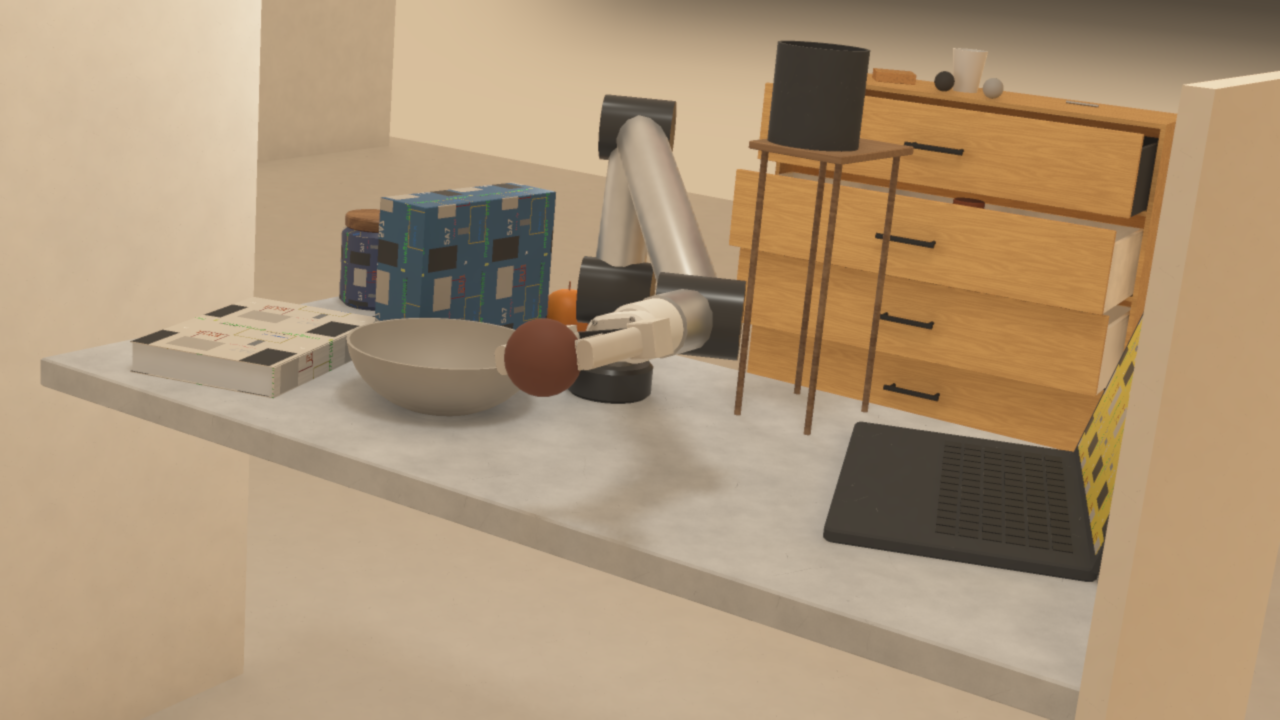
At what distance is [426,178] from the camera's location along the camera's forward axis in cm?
668.8

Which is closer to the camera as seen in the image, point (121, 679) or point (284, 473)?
point (121, 679)

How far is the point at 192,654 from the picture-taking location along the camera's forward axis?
231.0 cm

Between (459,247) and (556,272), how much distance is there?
346.0 cm

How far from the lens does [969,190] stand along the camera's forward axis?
3096 millimetres

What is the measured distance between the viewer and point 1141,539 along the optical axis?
3.592ft

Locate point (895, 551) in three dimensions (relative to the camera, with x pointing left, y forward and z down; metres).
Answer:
(-0.207, 1.351, 0.155)

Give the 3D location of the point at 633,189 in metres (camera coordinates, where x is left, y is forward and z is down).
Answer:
(0.006, 1.602, -0.164)

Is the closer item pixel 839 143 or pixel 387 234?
pixel 839 143

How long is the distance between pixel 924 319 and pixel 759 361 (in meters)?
0.42

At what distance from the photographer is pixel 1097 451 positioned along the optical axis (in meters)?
1.51

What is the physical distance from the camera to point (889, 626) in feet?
3.96

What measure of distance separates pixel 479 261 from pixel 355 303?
0.26m

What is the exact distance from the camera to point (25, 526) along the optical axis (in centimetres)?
201.7

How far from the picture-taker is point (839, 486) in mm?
1463

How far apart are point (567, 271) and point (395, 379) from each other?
12.110 feet

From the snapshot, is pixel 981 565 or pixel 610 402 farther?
pixel 610 402

